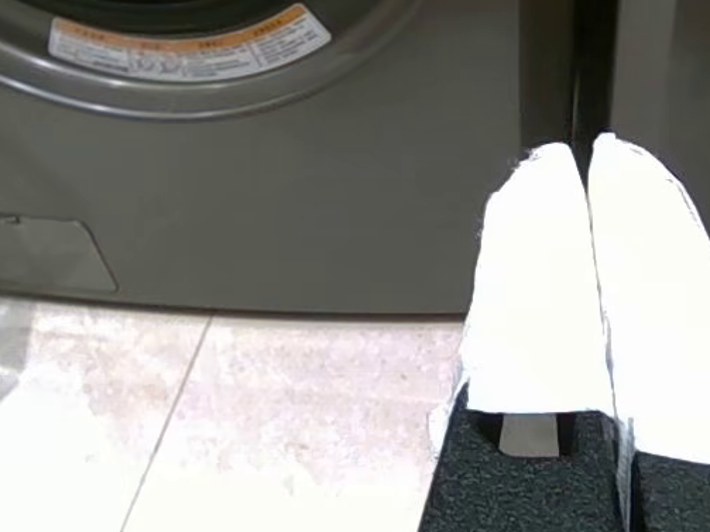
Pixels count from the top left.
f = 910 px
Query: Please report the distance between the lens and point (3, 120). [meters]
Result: It's roughly 0.835 m from the lens.
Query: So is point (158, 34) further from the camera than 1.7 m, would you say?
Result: No.
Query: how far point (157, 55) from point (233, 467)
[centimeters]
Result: roughly 38.0 cm
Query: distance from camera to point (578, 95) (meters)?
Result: Close to 0.739 m.
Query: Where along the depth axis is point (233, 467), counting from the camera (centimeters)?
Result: Roughly 88.8 cm from the viewpoint.
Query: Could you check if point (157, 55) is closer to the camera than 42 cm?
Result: No.
